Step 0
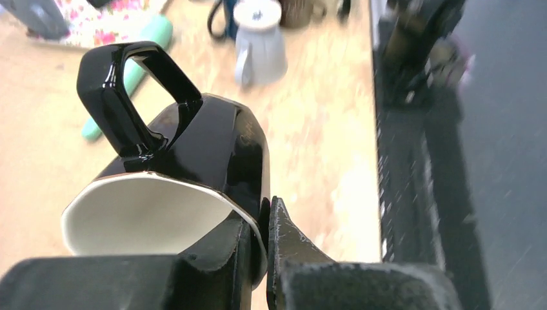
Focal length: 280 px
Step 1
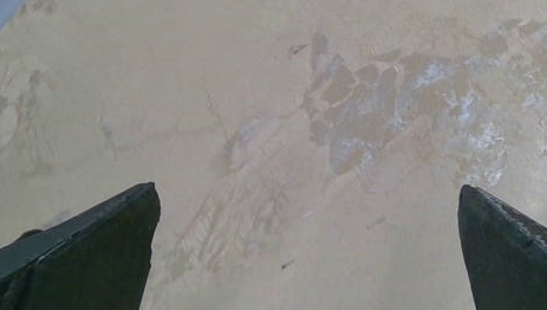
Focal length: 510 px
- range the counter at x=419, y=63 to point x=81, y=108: 0.292 m
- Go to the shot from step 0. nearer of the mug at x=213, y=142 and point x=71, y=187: the mug at x=213, y=142
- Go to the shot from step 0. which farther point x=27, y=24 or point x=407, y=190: point x=27, y=24
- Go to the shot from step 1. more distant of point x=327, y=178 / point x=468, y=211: point x=327, y=178
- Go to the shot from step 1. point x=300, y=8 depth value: 0.394 m
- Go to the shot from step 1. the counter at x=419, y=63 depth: 0.329 m
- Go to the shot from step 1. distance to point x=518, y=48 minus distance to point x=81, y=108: -0.156 m
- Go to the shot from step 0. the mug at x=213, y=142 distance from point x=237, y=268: 0.066 m
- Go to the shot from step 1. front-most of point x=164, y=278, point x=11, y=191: point x=164, y=278
